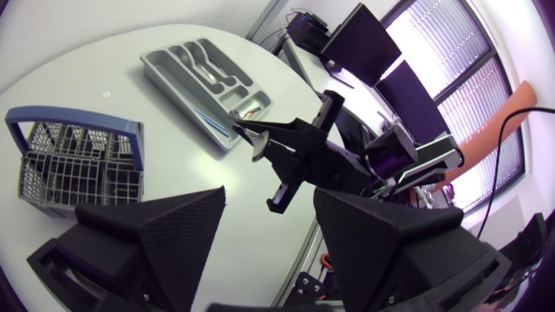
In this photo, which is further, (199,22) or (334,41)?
(334,41)

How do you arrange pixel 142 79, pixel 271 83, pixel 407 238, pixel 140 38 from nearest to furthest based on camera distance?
pixel 407 238 → pixel 142 79 → pixel 140 38 → pixel 271 83

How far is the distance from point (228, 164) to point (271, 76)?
49.9 centimetres

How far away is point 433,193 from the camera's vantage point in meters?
1.420

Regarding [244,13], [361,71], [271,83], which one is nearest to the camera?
[271,83]

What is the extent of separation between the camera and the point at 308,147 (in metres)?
0.207

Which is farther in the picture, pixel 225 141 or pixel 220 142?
pixel 225 141

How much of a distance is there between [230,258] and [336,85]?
4.035 ft

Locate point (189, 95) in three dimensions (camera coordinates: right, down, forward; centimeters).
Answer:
(-22.0, -12.6, 50.1)

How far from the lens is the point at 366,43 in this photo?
44.20 inches

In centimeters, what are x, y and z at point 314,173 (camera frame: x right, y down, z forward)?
(5.0, 3.6, 21.2)

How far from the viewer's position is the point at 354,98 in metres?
1.344

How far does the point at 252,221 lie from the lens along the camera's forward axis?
415 mm

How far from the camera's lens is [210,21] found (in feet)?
2.862

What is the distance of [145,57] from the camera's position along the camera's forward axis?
0.409 meters

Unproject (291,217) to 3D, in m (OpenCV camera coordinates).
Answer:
(0.058, 0.197, 0.476)

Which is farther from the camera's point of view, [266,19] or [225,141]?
[266,19]

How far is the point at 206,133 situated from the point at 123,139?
23.4 cm

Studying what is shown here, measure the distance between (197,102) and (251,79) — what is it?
0.211 meters

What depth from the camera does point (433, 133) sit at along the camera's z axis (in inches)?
55.76

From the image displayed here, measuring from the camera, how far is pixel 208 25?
0.894 metres

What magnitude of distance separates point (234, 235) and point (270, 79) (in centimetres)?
62.6

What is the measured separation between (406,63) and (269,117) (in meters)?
1.416
